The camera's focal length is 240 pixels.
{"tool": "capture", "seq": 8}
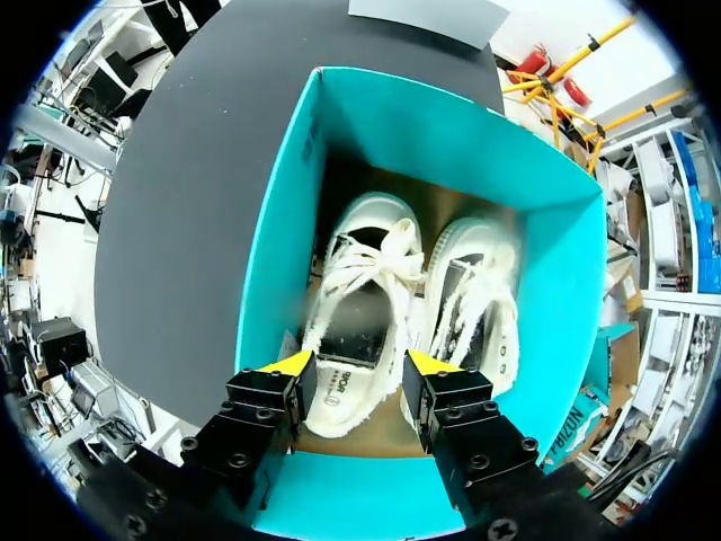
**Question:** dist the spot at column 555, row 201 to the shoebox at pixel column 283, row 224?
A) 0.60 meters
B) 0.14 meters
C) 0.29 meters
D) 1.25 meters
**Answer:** C

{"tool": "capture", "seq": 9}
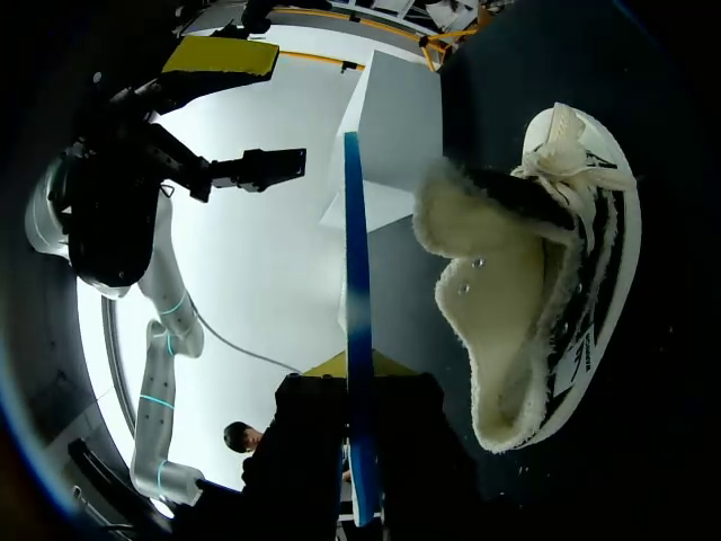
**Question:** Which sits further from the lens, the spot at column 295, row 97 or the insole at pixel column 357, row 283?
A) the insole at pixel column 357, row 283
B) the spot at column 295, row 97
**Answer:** B

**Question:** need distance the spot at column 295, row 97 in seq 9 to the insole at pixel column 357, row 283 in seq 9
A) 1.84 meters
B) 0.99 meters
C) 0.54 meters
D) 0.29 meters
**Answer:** A

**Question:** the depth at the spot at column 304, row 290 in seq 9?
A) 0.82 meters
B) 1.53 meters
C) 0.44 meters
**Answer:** B

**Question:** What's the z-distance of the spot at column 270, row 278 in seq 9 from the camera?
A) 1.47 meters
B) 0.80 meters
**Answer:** A

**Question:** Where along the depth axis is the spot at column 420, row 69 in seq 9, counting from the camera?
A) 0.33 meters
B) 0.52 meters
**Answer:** A

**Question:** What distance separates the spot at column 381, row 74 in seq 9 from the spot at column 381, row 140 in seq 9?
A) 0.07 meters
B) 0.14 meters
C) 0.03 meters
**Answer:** B

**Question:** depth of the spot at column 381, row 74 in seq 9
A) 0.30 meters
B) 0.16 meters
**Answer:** A

